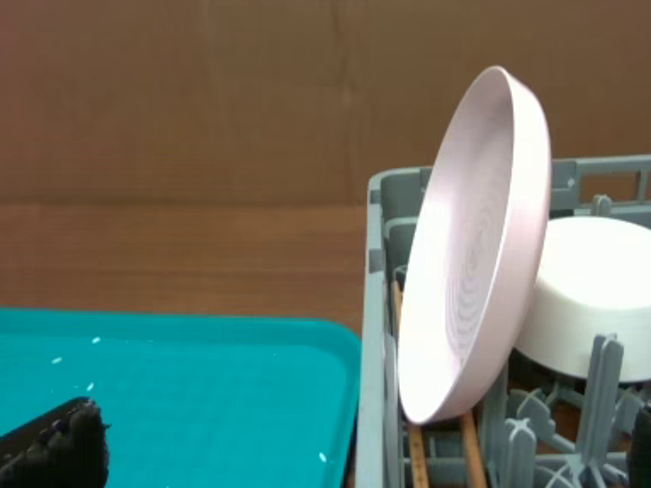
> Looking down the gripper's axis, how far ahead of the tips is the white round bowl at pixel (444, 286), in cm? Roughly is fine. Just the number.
21
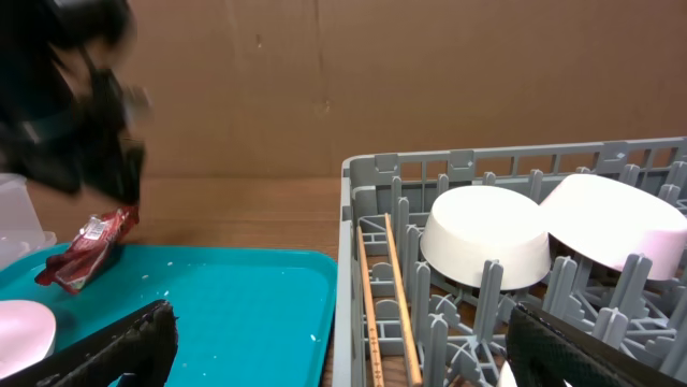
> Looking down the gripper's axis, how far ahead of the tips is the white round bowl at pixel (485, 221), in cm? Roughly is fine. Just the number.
19
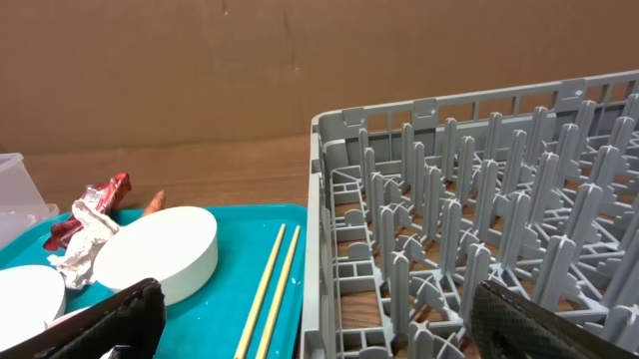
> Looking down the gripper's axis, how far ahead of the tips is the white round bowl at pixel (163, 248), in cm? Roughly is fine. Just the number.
21
